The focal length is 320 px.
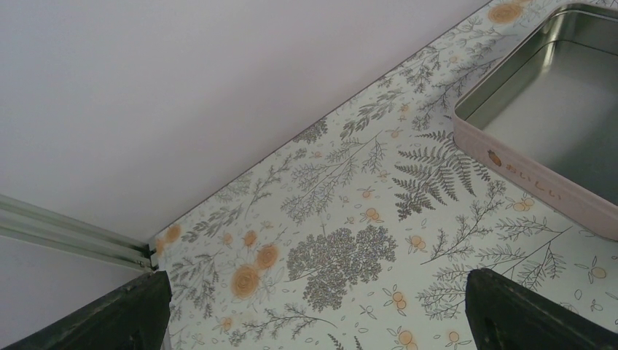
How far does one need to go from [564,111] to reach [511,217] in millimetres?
138

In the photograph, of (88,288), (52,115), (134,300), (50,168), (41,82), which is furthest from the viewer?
(88,288)

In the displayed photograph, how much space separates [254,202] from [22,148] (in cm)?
26.3

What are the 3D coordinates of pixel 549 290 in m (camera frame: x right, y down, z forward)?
(0.207, 0.101, 0.270)

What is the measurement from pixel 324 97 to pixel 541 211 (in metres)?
0.296

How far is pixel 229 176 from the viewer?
19.32 inches

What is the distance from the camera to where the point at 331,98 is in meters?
0.466

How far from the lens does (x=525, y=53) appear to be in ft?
1.174

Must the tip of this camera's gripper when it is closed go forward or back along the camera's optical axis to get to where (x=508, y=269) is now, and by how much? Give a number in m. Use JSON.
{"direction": "forward", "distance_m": 0.195}

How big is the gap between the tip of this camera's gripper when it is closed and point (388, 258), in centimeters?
26.1

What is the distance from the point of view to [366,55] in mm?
439

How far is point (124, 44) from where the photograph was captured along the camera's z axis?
1.003 ft

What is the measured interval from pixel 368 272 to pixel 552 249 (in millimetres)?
171

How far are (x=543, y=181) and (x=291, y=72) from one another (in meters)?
0.300

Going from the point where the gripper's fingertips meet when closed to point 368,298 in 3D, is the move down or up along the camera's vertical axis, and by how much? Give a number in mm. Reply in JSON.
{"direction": "down", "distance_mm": 94}

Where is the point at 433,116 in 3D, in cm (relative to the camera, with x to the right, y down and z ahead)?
(15.4, -7.2, 39.4)

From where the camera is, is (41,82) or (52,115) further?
(52,115)

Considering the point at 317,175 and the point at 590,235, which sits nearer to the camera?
the point at 590,235

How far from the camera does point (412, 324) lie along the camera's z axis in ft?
0.983

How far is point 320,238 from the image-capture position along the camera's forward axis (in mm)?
379

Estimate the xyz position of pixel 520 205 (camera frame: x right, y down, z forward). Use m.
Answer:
(0.208, 0.031, 0.310)

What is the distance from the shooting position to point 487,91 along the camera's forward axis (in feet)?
1.176

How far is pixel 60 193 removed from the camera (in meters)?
0.390

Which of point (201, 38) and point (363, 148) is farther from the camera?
point (363, 148)

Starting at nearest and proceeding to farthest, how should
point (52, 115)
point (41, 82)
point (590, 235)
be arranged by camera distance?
1. point (590, 235)
2. point (41, 82)
3. point (52, 115)

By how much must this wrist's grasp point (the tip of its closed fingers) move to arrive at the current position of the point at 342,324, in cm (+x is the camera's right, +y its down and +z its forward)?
(3.2, 12.1, 22.9)

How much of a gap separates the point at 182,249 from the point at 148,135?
17.2 centimetres
